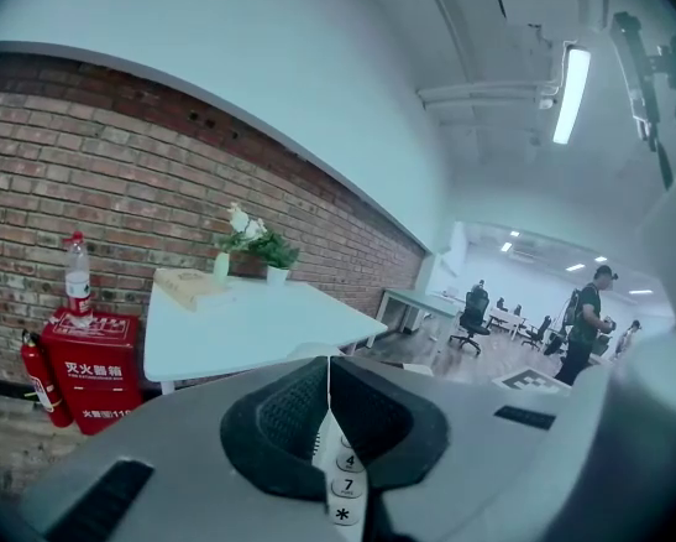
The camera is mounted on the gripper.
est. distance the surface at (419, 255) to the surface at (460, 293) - 324.6 centimetres
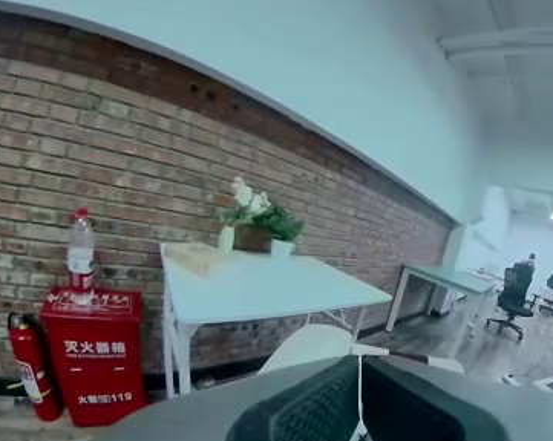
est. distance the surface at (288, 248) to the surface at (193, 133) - 65.1 centimetres
